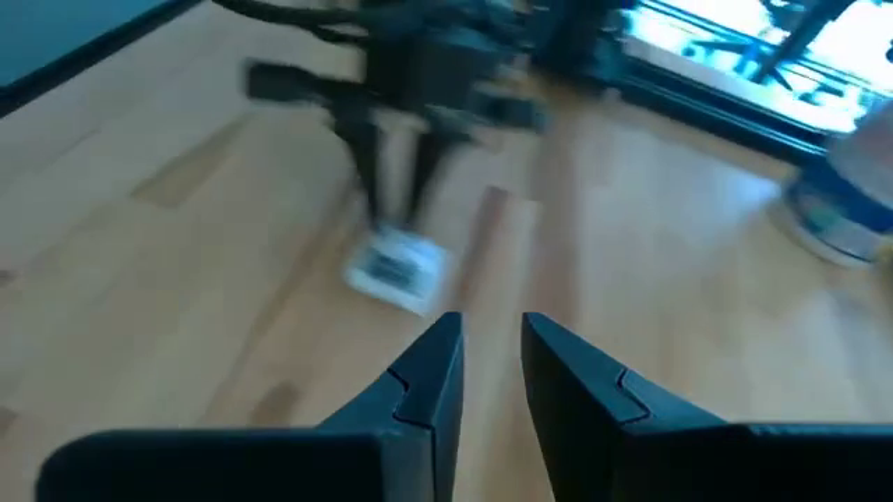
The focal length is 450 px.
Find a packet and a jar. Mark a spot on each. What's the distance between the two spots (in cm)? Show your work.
Packet: pixel (395, 268), depth ≈ 29.5 cm
Jar: pixel (844, 209), depth ≈ 38.6 cm
Difference in the image plane ≈ 37.9 cm
Depth difference = 38.6 - 29.5 = 9.1 cm
Straight-line distance = √(difference in the image plane² + depth difference²) = √(37.9² + 9.1²) = 39.0 cm
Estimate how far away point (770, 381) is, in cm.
31.6
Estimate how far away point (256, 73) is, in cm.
23.9
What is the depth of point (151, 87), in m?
0.339
